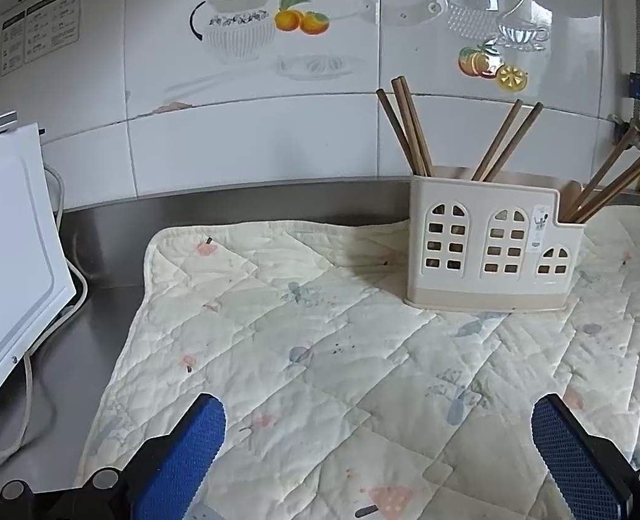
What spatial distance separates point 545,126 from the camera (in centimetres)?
43.9

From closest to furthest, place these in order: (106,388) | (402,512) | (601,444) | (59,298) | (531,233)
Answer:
(601,444) < (402,512) < (106,388) < (531,233) < (59,298)

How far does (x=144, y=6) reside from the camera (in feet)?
1.24

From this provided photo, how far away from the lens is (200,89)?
0.43 metres

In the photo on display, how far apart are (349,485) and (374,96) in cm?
41.1

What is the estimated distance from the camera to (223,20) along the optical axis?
393 mm

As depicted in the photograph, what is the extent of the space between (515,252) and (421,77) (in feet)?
0.79

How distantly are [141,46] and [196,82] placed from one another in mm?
99

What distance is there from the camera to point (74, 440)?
0.27 meters

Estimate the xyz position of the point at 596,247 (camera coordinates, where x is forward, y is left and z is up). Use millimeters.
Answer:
(467, -411, 26)

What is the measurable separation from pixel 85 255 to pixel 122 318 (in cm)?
14.5

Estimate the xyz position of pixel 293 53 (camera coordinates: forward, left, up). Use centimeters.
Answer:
(41.3, 3.9, 24.8)

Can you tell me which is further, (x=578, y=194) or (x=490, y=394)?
(x=578, y=194)

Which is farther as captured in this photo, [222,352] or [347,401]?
[222,352]

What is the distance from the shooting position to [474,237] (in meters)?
0.35

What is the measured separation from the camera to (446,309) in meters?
0.39

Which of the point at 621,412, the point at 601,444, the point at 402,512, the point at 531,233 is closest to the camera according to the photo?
the point at 601,444

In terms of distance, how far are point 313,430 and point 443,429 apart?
0.308 ft

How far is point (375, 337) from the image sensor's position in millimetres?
354

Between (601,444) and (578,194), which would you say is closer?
(601,444)

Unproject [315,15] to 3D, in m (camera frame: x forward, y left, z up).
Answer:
(0.392, 0.016, 0.293)

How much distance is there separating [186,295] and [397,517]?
1.161ft

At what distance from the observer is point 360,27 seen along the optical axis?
398 mm
